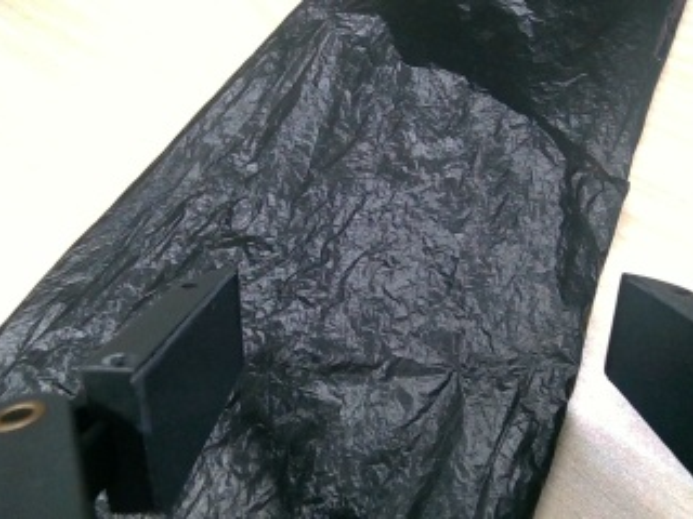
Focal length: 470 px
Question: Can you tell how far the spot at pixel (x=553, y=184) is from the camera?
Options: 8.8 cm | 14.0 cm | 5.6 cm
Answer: 14.0 cm

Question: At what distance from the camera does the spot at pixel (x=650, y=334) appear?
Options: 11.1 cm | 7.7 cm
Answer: 7.7 cm

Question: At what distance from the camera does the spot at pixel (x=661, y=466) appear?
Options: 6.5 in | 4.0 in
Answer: 4.0 in

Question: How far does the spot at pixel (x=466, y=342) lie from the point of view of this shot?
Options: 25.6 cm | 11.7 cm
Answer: 11.7 cm

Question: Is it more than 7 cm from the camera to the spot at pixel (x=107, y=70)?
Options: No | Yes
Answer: Yes

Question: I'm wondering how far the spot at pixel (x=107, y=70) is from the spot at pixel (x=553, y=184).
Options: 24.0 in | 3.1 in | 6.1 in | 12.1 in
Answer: 6.1 in

